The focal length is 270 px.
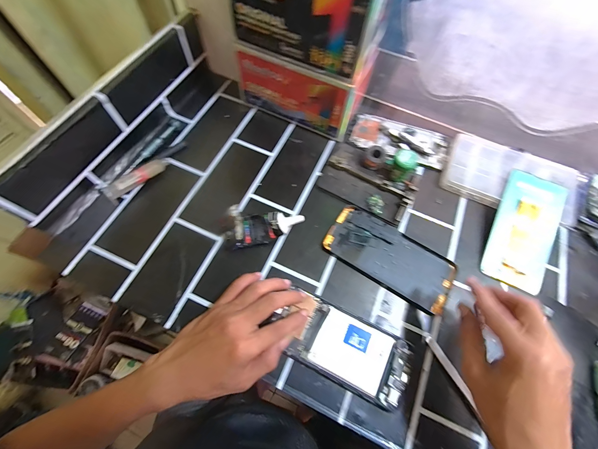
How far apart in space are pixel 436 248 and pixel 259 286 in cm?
24.0

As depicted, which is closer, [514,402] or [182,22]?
[514,402]

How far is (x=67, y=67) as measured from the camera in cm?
57.5

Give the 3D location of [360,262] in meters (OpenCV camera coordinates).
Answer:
(0.079, 0.048, 0.340)

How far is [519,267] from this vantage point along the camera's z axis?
1.123ft

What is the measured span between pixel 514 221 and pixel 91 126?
54.7 centimetres

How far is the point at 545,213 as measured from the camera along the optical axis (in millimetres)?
351

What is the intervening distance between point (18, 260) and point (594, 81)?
53.43 inches

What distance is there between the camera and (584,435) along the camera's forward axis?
0.28 m

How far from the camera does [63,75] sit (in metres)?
0.57

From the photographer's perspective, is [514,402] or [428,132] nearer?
[514,402]

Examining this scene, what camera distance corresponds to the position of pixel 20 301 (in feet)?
2.89

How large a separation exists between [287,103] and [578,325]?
480mm

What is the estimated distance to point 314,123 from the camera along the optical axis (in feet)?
1.34

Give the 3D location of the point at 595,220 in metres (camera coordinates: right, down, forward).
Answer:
(0.399, -0.005, 0.359)

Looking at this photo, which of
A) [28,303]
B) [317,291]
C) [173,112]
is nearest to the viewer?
[317,291]

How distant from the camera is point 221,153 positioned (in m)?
0.40

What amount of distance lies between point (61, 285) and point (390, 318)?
42.76 inches

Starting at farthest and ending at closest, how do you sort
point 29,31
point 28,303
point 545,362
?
1. point 28,303
2. point 29,31
3. point 545,362

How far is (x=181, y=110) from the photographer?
43.9 centimetres

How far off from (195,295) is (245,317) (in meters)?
0.09

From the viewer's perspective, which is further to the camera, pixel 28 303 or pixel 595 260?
pixel 28 303

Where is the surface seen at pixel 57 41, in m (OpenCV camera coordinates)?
(-0.488, -0.369, 0.538)
